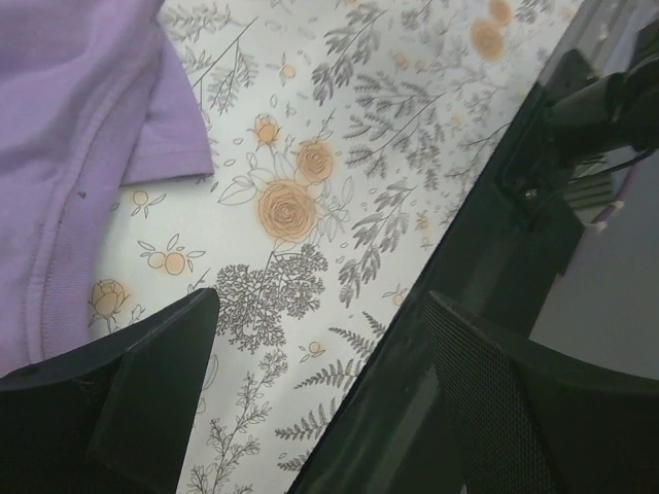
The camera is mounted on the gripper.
When you look at this photo, can you tell me which of the two, point (160,261) or point (655,345), is positioned farther away from the camera that took it? Tell me briefly.
Answer:
Point (655,345) is further.
depth of point (135,263)
Measure in cm. Tell me briefly.
Answer:
Estimated at 22.4 centimeters.
What depth does the camera see point (168,164) at (cm)? Tell me briefly.
Answer:
22.3 centimeters from the camera.
